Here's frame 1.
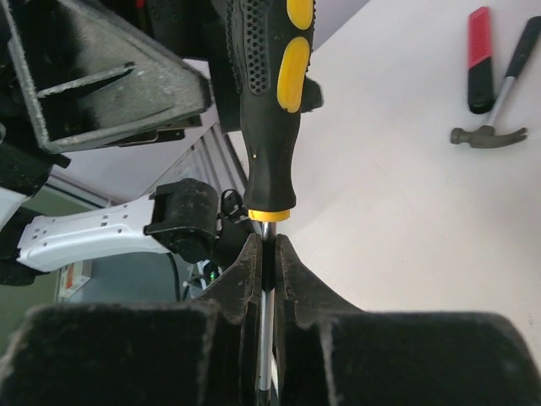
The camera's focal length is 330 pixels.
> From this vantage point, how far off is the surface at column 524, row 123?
Roughly 327 millimeters from the viewpoint.
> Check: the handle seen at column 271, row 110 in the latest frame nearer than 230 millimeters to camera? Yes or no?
yes
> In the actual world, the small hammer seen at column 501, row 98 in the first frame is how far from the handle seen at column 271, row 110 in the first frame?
Estimated: 339 millimeters.
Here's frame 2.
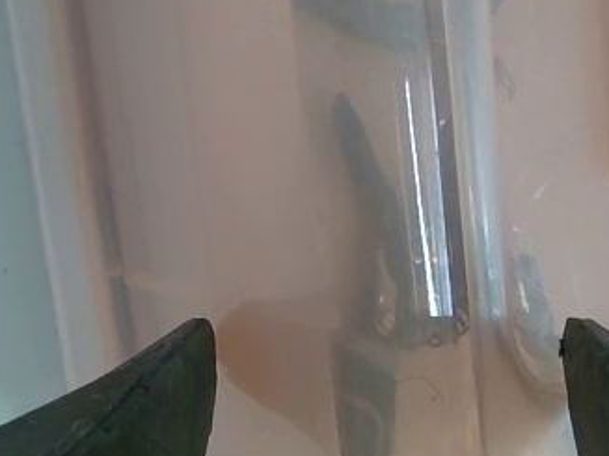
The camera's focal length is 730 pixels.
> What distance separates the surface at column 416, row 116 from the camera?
Estimated at 153 millimeters.
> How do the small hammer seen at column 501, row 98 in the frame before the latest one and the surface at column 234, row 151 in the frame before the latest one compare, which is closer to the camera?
The small hammer seen at column 501, row 98 in the frame before the latest one is in front.
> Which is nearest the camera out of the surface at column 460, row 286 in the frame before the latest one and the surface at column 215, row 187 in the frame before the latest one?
Going with the surface at column 460, row 286 in the frame before the latest one.
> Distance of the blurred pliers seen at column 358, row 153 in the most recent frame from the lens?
That's 154 millimeters.
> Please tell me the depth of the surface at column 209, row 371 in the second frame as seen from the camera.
146 millimeters, roughly.
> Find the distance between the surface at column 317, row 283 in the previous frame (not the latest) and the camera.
Somewhere near 91 millimeters.
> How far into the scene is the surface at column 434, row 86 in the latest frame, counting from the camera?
153 millimeters or so.
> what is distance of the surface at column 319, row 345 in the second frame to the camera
Roughly 158 millimeters.
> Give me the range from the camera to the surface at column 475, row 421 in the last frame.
Depth: 147 millimeters.
